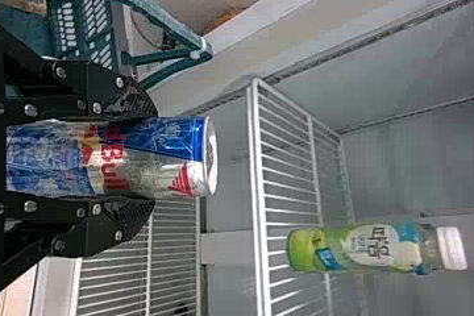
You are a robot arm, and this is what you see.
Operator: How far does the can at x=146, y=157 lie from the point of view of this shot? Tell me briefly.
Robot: I'd estimate 0.151m.
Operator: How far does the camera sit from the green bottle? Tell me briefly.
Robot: Somewhere near 0.279m.
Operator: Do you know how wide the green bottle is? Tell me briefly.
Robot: I'd put it at 0.047m.
